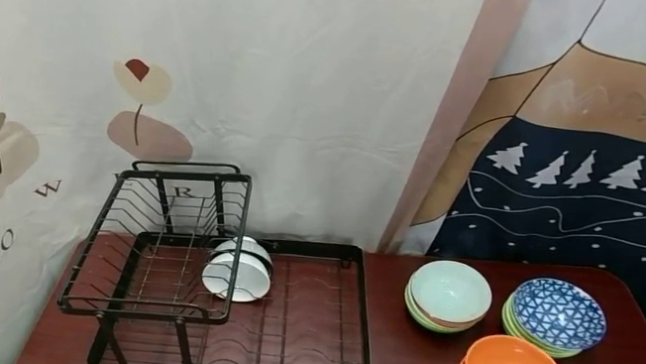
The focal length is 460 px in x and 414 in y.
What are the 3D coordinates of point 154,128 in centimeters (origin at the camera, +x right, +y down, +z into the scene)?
(-25.8, -9.2, 68.0)

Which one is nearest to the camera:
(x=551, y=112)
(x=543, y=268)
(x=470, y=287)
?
(x=551, y=112)

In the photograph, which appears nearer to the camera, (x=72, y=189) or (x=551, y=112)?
(x=551, y=112)

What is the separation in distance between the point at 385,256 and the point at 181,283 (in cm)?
44.2

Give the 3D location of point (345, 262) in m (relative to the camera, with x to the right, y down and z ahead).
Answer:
(0.039, 0.162, 0.854)

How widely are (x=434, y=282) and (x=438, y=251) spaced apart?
149 millimetres

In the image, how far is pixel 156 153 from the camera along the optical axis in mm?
723

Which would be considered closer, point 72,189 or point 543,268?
point 72,189

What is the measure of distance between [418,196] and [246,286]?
0.33 meters

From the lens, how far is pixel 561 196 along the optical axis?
30.07 inches

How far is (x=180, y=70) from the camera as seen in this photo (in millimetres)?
598

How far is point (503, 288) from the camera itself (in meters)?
0.84

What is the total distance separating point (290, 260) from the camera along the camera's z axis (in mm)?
855

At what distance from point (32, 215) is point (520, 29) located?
765 mm

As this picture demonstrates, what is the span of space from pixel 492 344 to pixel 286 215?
1.216 ft

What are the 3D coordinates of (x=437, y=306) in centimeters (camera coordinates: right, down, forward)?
(16.6, 20.4, 71.5)

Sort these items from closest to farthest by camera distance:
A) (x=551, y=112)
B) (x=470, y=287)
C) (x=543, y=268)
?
(x=551, y=112)
(x=470, y=287)
(x=543, y=268)

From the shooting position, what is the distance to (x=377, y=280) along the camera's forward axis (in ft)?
2.83

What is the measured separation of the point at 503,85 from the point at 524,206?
0.25 metres

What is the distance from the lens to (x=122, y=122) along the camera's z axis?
684mm

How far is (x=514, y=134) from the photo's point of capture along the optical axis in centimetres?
68.4

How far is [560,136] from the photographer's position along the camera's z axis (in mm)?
683
